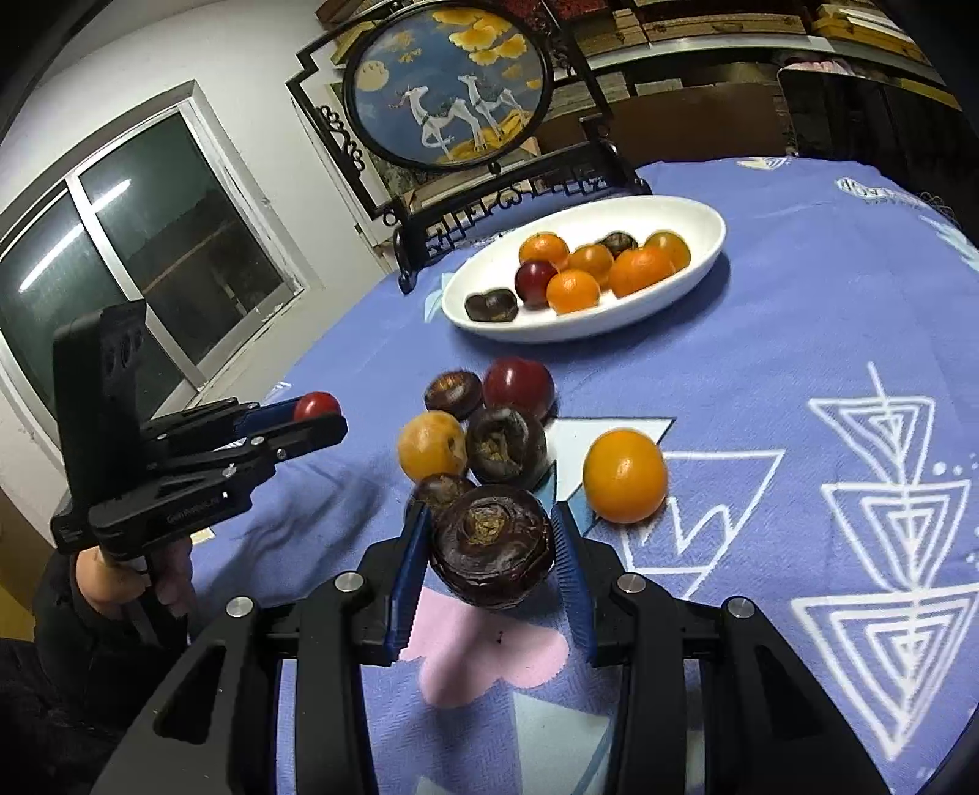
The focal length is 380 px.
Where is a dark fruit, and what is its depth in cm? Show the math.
Pixel: (494, 539)
Edges: (449, 588), (538, 502)
Size in pixels = sqrt((538 - 449)^2 + (588 - 502)^2) = 124 px
Real size ≈ 3.9 cm
Depth = focal length * real size / size in pixels = 380 * 3.9 / 124 = 12.0 cm
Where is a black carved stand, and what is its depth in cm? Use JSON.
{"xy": [589, 167], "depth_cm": 47.2}
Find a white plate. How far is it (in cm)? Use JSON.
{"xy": [582, 224], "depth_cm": 37.2}
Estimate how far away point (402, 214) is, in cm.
51.4
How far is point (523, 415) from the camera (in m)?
0.18
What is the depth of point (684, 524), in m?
0.14
